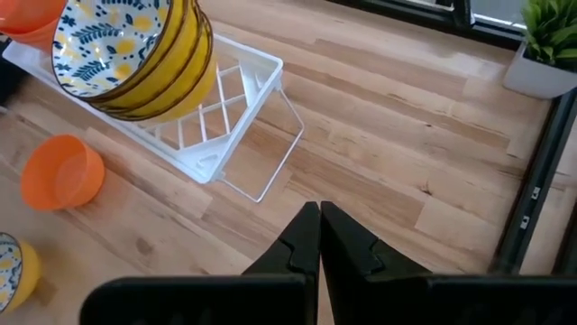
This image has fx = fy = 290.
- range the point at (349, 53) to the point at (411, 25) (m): 0.099
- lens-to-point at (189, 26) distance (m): 0.212
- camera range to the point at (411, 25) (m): 0.432
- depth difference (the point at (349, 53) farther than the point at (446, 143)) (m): 0.066
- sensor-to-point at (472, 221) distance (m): 0.342
